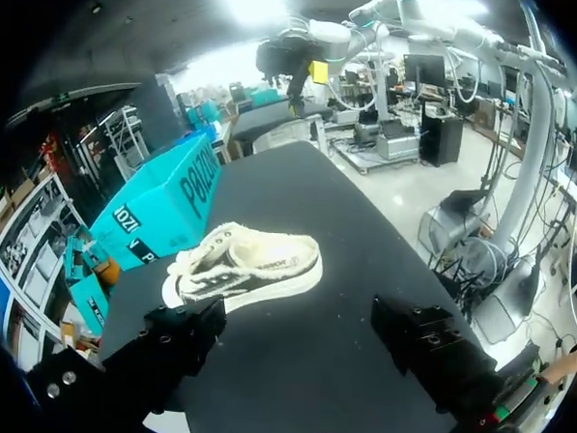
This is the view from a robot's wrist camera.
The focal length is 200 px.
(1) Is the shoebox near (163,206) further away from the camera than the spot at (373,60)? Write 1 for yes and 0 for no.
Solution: 0
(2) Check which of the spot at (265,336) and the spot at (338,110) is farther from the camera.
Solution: the spot at (338,110)
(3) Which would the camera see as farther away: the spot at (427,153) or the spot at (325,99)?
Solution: the spot at (325,99)
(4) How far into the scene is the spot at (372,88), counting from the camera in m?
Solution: about 1.68 m
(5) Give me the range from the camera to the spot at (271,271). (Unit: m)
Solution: about 0.24 m
